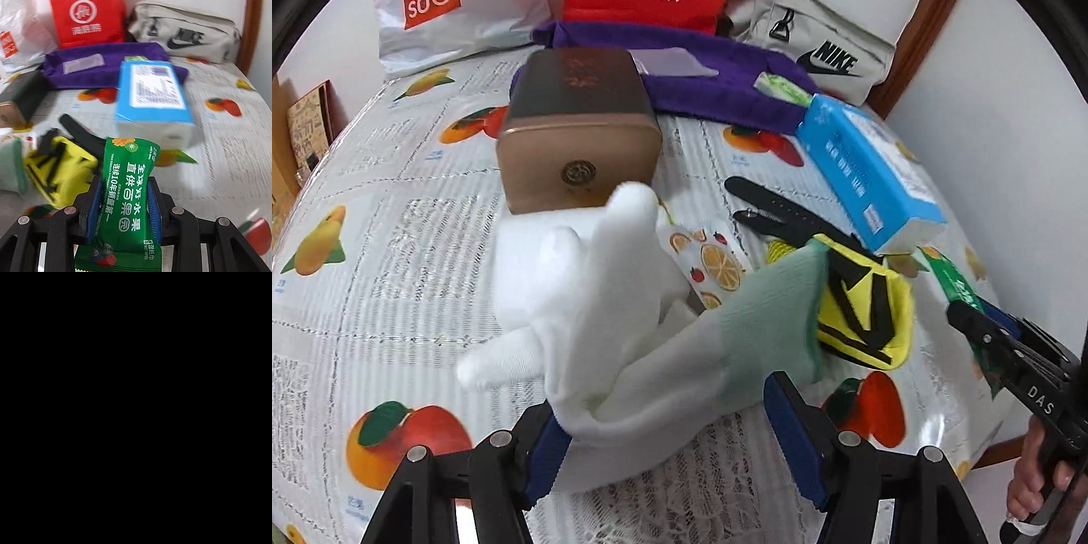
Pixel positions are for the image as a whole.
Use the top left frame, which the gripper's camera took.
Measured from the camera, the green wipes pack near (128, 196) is 10.5 centimetres away.
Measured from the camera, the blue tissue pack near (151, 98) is 18.6 centimetres away.
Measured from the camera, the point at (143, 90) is 19.6 centimetres away.
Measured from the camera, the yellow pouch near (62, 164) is 17.3 centimetres away.
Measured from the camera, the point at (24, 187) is 15.4 centimetres away.
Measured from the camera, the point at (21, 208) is 14.4 centimetres away.
